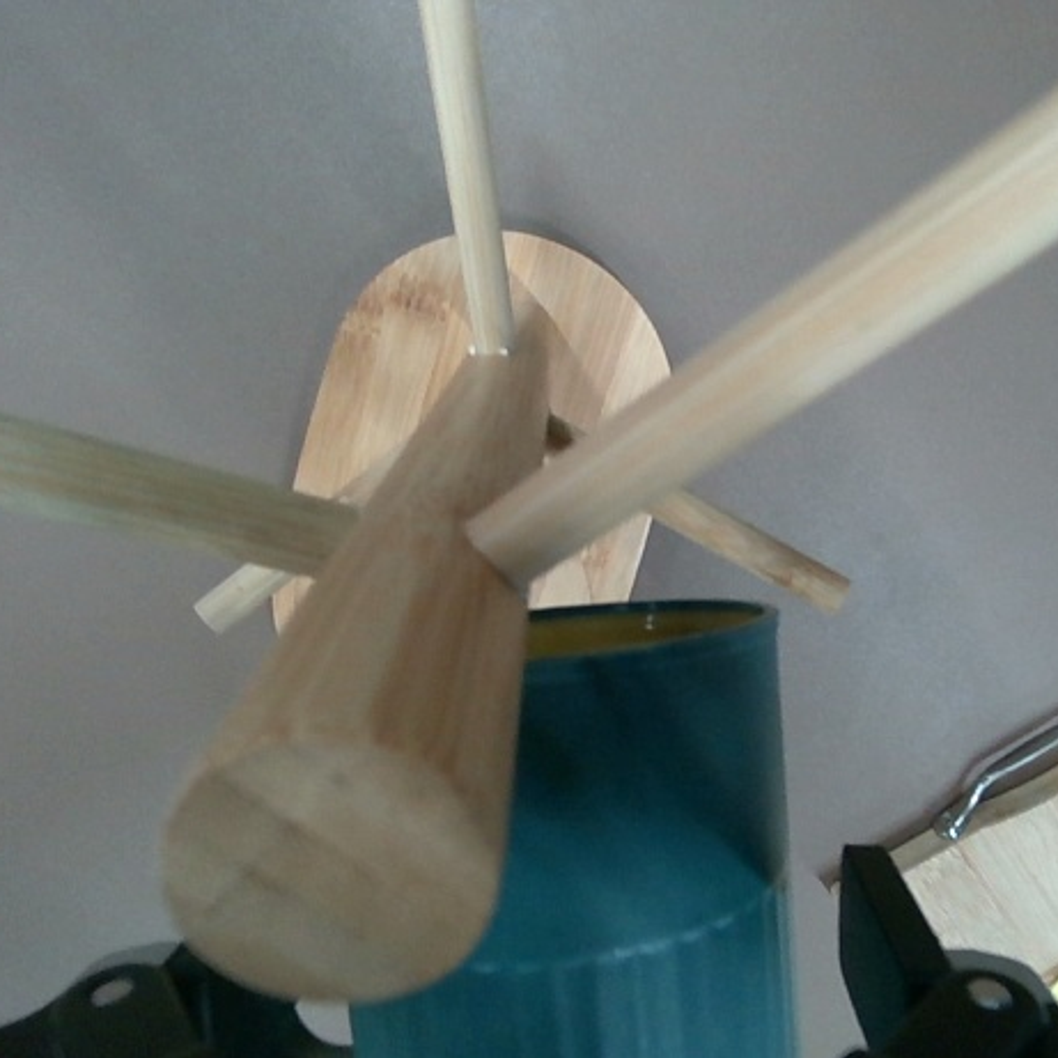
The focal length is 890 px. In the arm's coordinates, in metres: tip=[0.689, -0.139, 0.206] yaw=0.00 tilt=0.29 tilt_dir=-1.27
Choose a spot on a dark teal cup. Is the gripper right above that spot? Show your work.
Dark teal cup: at (625, 976)
Where the gripper would land: (563, 530)
Error right in the image ≈ 0.006 m
Error up in the image ≈ 0.022 m (as if seen from straight overhead; perspective puts the point's pixel below the landing spot)
Image right, in the arm's axes = (cos(yaw), sin(yaw)) = (cos(0.00), sin(0.00)) = (1.000, 0.000)
Image up, in the arm's axes = (-sin(yaw), cos(yaw)) = (0.000, 1.000)
Move = error right × image right + error up × image up = 0.006 × (1.000, 0.000) + 0.022 × (0.000, 1.000) = (0.006, 0.022) m
New position = tip + move = (0.689, -0.139) + (0.006, 0.022) = (0.695, -0.117) m
Length of the move = √(0.006² + 0.022²) = 0.023 m
Lined up (within 0.02 m)? 0.023 ≥ 0.02, so no
